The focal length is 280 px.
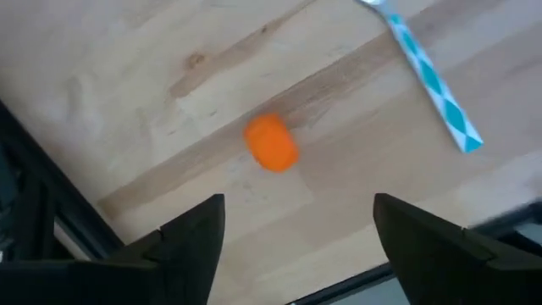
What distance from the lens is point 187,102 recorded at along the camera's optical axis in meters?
0.217

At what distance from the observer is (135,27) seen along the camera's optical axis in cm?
20.1

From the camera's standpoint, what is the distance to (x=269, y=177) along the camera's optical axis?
234mm

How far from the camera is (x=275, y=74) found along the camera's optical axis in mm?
205

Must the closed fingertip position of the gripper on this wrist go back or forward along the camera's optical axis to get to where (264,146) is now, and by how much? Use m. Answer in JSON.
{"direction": "forward", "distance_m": 0.083}

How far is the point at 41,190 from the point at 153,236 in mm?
225

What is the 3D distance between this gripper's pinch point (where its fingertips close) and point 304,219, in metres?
0.142

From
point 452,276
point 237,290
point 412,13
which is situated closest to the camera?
point 452,276

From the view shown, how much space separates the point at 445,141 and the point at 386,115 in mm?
52

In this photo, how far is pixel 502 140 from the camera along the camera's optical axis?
209 mm

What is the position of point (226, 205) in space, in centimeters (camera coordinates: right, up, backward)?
(-4.2, -4.5, -24.6)

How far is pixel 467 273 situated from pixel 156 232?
7.6 cm

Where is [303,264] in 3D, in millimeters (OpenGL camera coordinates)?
(29, -104, -262)

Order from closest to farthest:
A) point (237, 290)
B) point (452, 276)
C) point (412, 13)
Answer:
point (452, 276) < point (412, 13) < point (237, 290)

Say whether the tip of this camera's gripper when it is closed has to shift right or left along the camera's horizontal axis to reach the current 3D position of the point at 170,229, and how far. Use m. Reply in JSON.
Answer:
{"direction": "left", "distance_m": 0.038}

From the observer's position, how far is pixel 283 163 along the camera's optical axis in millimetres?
193

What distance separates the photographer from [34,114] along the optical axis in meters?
0.230

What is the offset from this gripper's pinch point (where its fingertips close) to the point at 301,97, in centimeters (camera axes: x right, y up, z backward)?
(1.1, 6.4, -10.0)

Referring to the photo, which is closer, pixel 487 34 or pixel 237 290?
pixel 487 34

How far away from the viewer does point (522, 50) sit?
0.617 ft

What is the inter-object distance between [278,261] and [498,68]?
0.236 metres

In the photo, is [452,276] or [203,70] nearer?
[452,276]

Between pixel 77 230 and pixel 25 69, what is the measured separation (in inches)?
5.55

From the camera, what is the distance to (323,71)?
20.2 cm

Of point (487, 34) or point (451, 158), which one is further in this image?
point (451, 158)

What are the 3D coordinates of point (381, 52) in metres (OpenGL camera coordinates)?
(0.077, 0.073, -0.195)

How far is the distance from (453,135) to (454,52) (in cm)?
6.0
